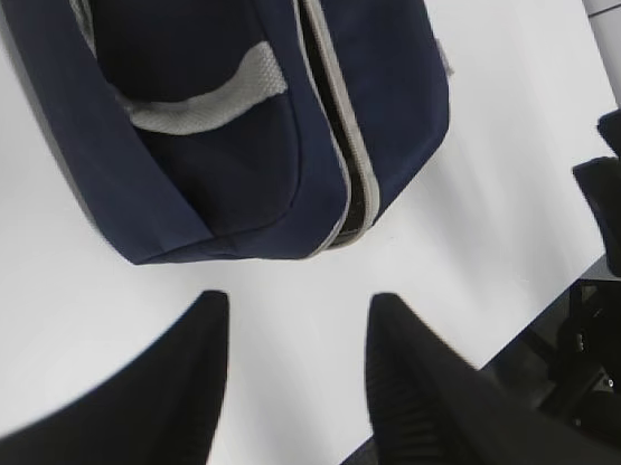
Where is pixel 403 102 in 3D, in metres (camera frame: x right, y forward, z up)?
(0.043, 0.252, 0.060)

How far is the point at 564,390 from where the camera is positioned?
63.4 centimetres

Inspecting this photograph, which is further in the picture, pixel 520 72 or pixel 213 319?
pixel 520 72

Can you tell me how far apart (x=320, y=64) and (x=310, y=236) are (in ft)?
0.256

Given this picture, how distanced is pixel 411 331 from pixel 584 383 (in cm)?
61.6

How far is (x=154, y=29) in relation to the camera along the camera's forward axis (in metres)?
0.224

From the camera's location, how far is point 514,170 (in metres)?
0.604

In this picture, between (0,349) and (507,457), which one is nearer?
(507,457)

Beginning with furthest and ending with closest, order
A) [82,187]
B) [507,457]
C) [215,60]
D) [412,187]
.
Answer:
[412,187]
[82,187]
[215,60]
[507,457]

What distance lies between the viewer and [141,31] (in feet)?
0.759

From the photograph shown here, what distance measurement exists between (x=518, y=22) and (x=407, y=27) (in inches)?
17.68

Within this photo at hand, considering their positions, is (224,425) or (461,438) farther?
(224,425)

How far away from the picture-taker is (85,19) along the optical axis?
0.254 metres

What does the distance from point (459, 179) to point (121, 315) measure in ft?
1.150

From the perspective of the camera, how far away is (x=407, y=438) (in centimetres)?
9.1

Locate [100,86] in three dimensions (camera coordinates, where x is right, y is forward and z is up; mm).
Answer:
(-98, 251, 68)

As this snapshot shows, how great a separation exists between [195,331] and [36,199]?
12.34 inches

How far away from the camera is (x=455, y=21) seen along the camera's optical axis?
0.572 meters

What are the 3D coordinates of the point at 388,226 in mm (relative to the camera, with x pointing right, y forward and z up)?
(73, 515, 6)

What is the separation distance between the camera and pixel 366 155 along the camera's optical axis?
0.250 metres

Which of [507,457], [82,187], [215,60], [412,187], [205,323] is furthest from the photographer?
[412,187]

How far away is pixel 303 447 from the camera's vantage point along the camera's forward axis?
18.13 inches

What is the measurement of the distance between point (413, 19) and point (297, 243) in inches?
4.39
